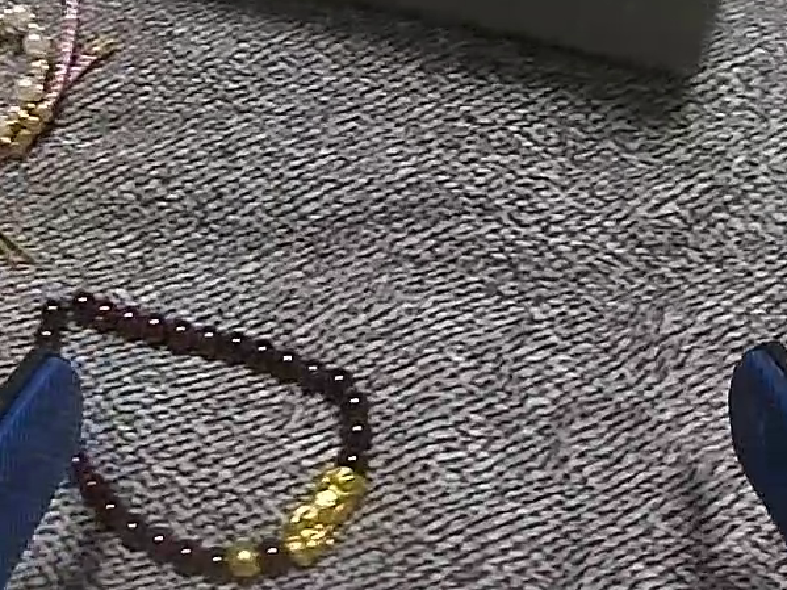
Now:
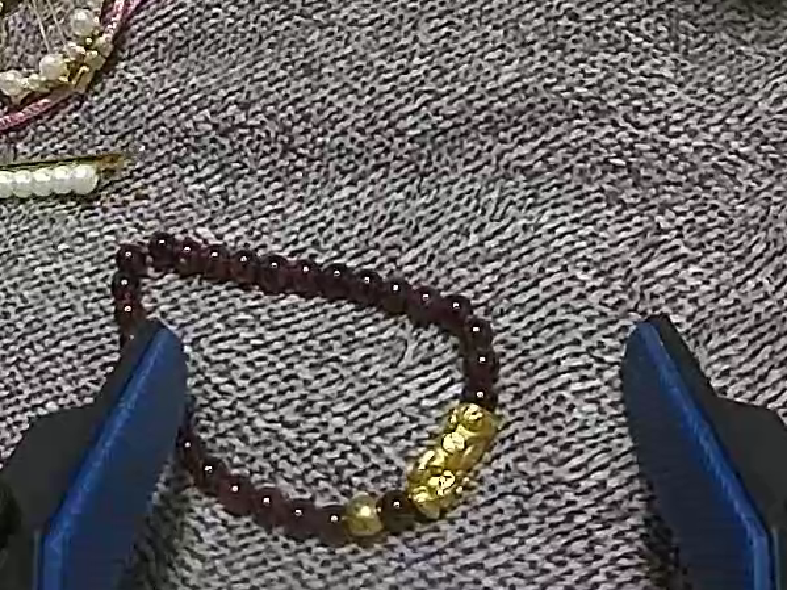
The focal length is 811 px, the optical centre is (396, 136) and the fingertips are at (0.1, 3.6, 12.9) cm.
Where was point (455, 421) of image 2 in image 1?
[328, 481]
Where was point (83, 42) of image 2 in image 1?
[25, 107]
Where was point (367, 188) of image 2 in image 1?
[270, 264]
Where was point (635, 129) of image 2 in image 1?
[517, 227]
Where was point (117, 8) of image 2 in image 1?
[58, 78]
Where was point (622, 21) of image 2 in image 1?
[514, 126]
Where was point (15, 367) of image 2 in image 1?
out of view
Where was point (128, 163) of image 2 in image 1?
[57, 223]
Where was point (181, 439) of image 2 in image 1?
[81, 478]
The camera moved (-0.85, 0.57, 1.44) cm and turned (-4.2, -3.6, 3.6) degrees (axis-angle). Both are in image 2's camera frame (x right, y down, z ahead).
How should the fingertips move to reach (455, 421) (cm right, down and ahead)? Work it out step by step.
In image 1: (328, 481)
Lens distortion: too large to triangulate
Estimated depth ≈ 11.6 cm
Right of the camera ≈ 0.9 cm
Down from the camera ≈ 4.3 cm
From the fingertips = (right, down, depth) - fingertips = (0.9, 4.3, 11.6) - (0.1, 3.6, 12.9) = (0.8, 0.7, -1.3) cm
Between the fingers? yes
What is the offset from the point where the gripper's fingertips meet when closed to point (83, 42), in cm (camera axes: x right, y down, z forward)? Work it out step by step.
In image 1: (25, 107)
Lens distortion: too large to triangulate
Estimated depth ≈ 16.5 cm
Right of the camera ≈ -6.8 cm
Down from the camera ≈ -2.0 cm
From the fingertips = (right, down, depth) - fingertips = (-6.8, -2.0, 16.5) - (0.1, 3.6, 12.9) = (-6.9, -5.6, 3.6) cm
Between the fingers? no
